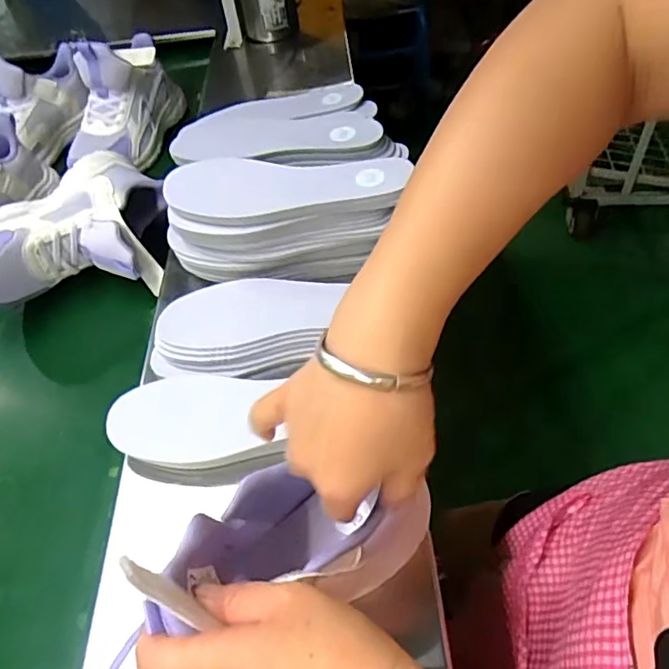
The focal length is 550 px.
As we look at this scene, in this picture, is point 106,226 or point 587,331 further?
point 587,331

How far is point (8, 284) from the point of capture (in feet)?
1.843

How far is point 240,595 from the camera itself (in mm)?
256

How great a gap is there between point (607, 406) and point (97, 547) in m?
1.182

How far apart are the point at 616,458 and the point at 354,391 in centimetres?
123.0

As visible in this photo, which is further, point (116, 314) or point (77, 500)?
point (116, 314)

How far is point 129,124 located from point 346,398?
681 mm

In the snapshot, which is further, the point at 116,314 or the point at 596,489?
the point at 116,314

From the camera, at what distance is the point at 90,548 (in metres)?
0.443

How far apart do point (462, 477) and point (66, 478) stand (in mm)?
926

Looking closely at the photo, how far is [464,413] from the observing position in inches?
50.42

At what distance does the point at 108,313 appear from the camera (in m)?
0.605

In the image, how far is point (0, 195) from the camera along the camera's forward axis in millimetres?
644

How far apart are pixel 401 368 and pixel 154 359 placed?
0.329m

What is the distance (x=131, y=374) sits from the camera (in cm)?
55.6

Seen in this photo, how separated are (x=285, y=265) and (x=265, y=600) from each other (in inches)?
13.61

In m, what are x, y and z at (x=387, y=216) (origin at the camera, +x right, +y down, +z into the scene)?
(0.049, -0.108, 0.507)

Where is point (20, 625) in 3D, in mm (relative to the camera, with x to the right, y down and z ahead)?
(-232, 214, 406)

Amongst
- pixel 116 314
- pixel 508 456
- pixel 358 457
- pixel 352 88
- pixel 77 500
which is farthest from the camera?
pixel 508 456

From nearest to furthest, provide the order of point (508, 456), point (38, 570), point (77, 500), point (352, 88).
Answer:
point (38, 570) < point (77, 500) < point (352, 88) < point (508, 456)

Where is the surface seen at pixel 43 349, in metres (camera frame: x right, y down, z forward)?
(-0.309, 0.015, 0.585)

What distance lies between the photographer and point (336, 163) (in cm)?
53.6

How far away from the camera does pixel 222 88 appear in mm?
1131
